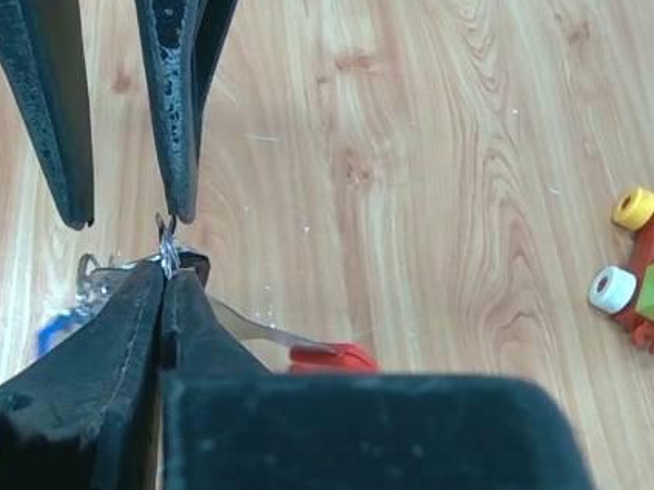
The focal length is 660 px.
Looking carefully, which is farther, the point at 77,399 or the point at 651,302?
the point at 651,302

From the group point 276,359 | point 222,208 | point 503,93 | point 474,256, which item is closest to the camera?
point 276,359

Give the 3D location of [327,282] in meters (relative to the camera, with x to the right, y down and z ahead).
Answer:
(-0.002, 0.023, 0.422)

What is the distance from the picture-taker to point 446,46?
20.24 inches

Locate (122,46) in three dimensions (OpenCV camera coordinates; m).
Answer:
(-0.146, -0.142, 0.450)

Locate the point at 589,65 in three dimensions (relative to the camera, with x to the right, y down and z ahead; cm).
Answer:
(19.3, -13.6, 53.8)

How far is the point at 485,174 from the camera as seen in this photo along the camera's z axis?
0.478 m

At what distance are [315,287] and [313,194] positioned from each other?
0.209 feet

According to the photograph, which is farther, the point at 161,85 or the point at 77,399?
the point at 161,85

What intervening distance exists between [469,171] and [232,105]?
0.552 ft

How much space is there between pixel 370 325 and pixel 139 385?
340 millimetres

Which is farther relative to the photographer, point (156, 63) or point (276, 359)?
point (276, 359)

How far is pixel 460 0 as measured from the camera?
0.535 metres

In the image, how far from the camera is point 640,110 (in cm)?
53.1

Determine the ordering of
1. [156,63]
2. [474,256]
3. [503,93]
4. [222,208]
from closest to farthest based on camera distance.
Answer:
[156,63], [222,208], [474,256], [503,93]

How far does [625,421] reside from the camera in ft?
1.427

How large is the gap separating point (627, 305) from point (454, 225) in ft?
0.355

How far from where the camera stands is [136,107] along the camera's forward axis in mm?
435

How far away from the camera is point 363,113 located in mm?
475

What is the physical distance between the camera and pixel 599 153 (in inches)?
19.95

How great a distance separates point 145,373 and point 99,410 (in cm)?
2.2

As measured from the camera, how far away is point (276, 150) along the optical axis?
447 mm

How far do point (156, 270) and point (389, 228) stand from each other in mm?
317
